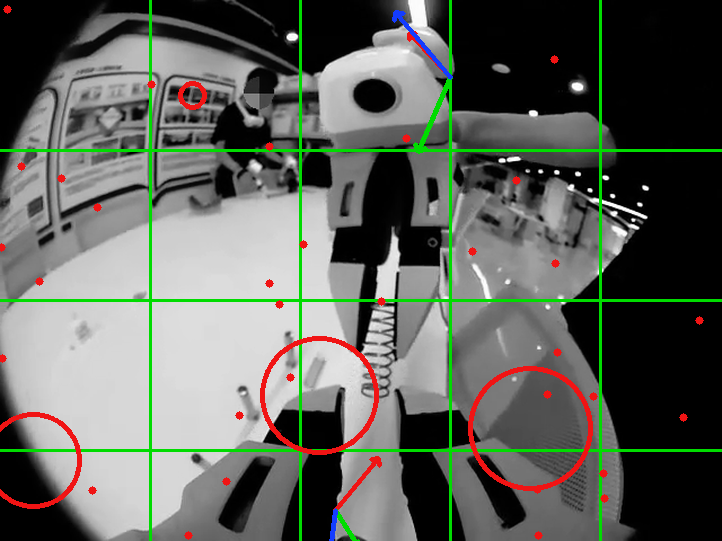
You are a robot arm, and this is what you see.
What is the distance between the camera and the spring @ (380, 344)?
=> 0.11 m.
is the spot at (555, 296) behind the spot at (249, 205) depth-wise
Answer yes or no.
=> Yes.
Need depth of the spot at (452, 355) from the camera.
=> 0.38 m.
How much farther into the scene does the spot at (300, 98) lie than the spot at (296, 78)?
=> 0.32 m.
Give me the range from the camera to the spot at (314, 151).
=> 2.24 m.
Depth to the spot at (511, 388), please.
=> 0.25 m.
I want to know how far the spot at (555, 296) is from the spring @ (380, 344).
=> 3.69 m.
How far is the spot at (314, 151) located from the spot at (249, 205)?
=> 1.53 m.
